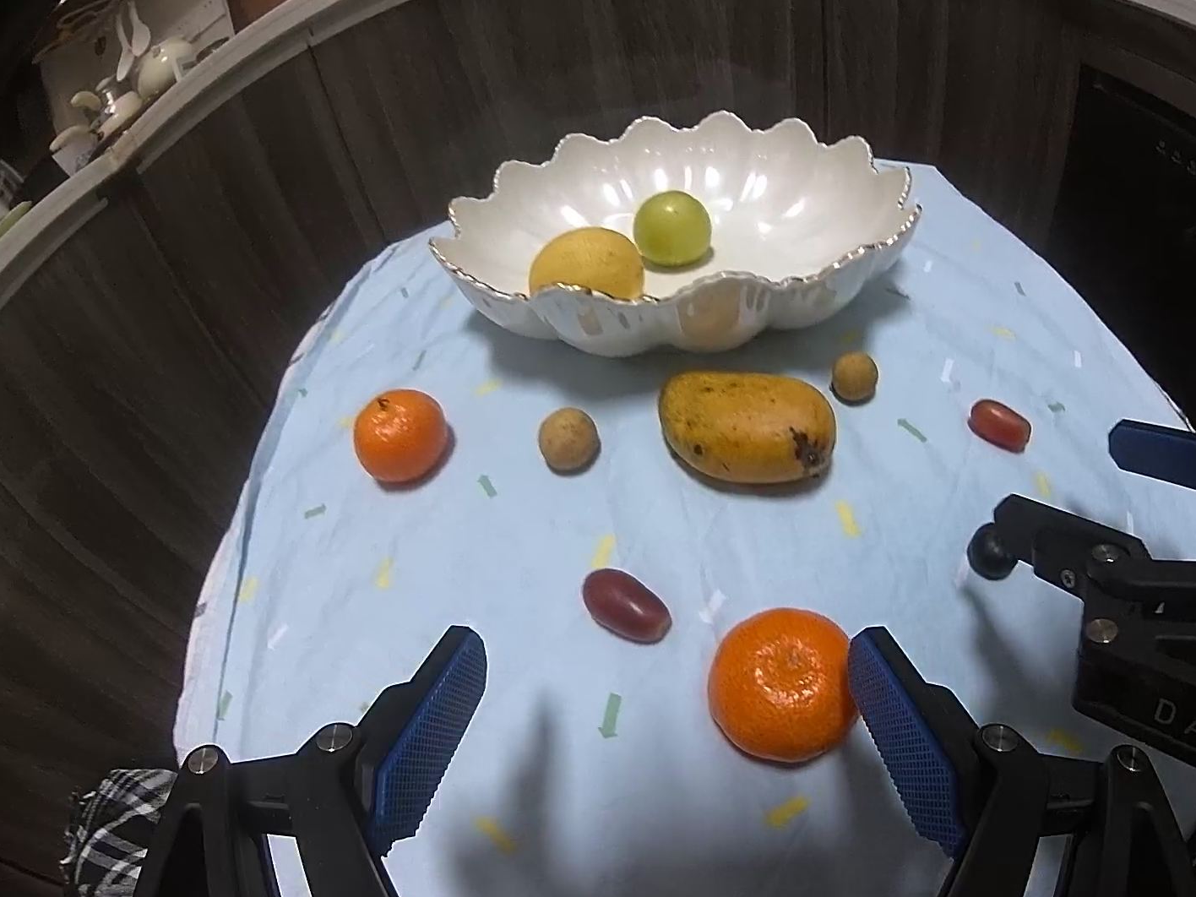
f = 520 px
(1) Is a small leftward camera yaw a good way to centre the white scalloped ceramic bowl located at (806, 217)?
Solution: no
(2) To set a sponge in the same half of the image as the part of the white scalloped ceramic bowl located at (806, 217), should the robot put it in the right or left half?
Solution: right
